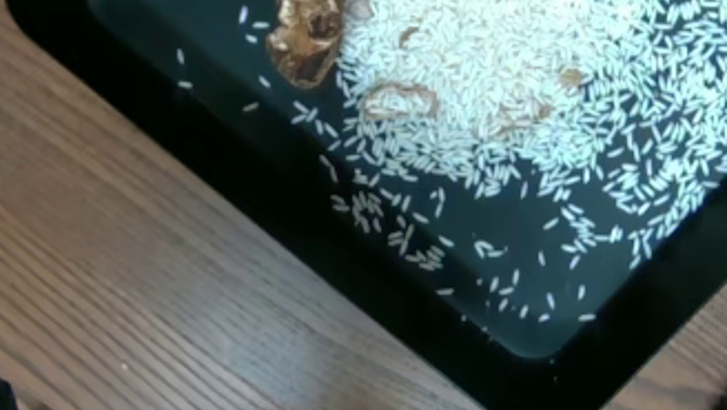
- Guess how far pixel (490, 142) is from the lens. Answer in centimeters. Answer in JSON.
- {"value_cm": 27.6}
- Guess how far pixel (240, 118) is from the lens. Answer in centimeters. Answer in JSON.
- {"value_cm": 29.5}
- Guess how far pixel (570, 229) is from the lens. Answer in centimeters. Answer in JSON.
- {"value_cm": 28.0}
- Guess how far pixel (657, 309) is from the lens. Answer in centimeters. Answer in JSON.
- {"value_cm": 26.2}
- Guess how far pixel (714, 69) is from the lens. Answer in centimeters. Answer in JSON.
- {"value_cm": 25.6}
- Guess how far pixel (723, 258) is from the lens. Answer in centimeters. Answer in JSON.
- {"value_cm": 24.7}
